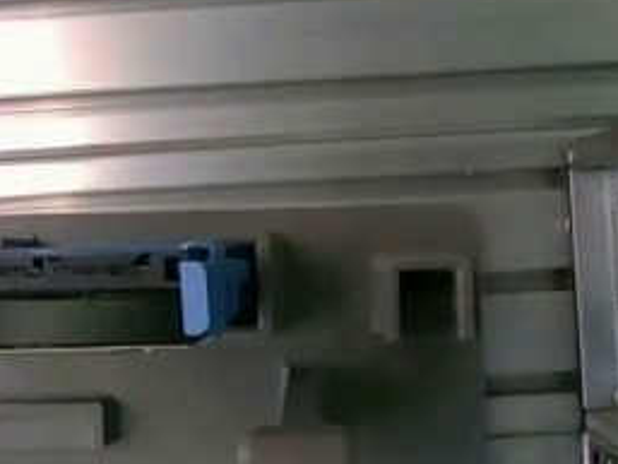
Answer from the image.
> Say the depth of the surface at (x=609, y=292). Give it in cm. Just the number.
35.7
> So how far away from us is the surface at (x=258, y=140) in this picture? Give it in cm. Just the number.
37.4
> The disk seen at (x=18, y=299) is it farther from camera than the surface at (x=604, y=448)? True or false?
false
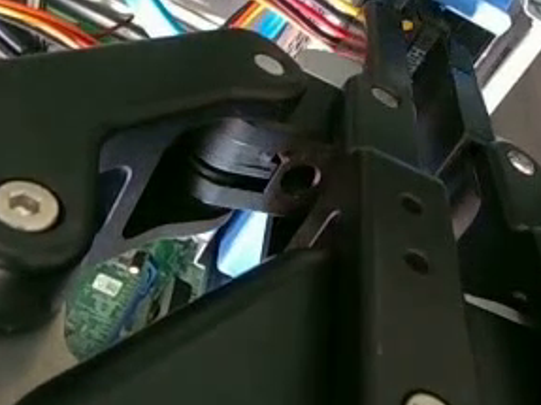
> Say the depth of the surface at (x=100, y=49). Give it in cm. Just the number.
9.7
> So how far away from us is the surface at (x=496, y=251) in this picture? Give it in cm. Just the number.
10.5
> The surface at (x=313, y=230) is it farther from camera than the surface at (x=21, y=185)? True or false?
true
